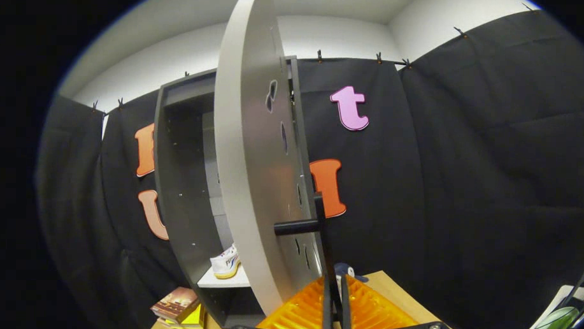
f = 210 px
dist the cabinet near (179, 176) to point (376, 196): 73.7 centimeters.
sensor-to-shelf near (223, 282) distance: 43.3 centimeters.
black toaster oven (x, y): Not in view.
point (192, 302) depth value: 56.1 centimeters.
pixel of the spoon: Spoon not visible.
